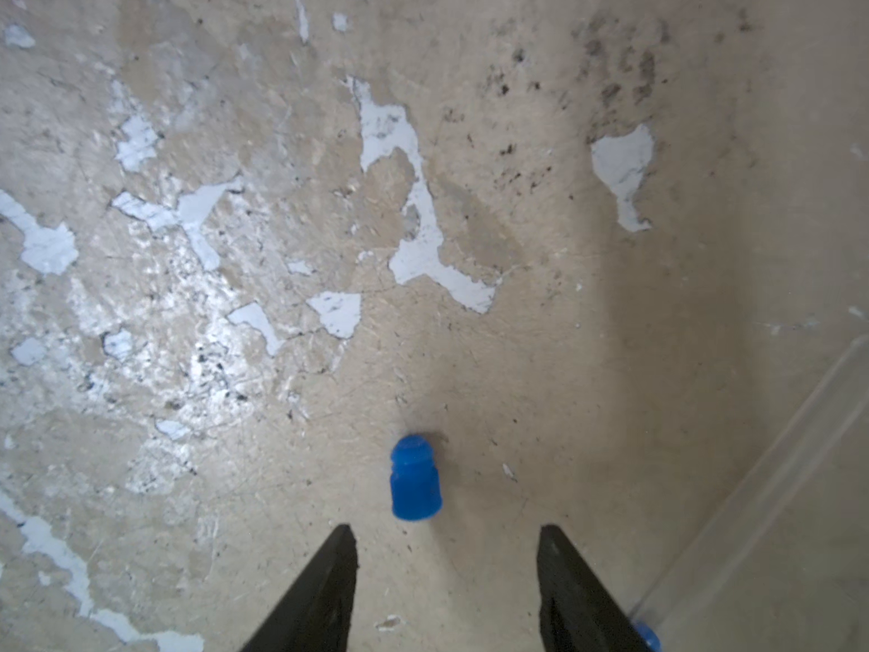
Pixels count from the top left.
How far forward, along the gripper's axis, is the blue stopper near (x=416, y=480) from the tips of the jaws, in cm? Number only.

2.1

